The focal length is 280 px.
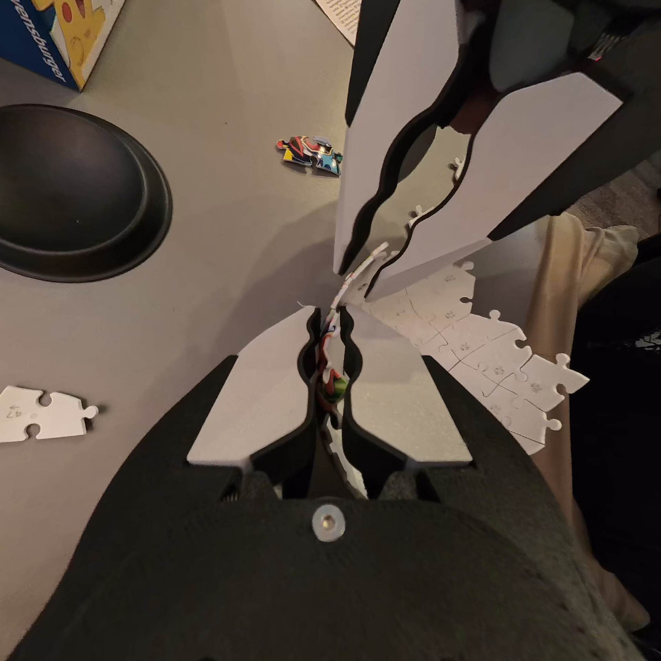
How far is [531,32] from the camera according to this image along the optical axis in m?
0.080

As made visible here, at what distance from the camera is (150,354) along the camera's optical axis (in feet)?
0.478

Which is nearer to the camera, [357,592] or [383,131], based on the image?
[357,592]

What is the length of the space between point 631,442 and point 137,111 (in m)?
0.387

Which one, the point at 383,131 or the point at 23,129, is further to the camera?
the point at 23,129

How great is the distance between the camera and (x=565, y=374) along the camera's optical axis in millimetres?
146

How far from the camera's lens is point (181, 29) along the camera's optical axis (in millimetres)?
170

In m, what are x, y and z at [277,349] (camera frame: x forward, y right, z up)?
(0.097, -0.018, -0.007)

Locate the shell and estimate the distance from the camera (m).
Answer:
[475,361], 0.166 m

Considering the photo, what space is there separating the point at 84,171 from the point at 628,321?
0.382 metres

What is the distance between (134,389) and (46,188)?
0.101 meters

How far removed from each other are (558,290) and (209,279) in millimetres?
329

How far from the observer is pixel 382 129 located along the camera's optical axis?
98mm

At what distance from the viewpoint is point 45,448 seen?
0.127 m

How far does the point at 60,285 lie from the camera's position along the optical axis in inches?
5.35

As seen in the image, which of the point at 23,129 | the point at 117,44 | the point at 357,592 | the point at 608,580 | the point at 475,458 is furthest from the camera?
the point at 608,580

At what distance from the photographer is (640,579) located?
0.207m

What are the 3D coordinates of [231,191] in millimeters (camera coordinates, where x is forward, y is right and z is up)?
(170, -61, 85)
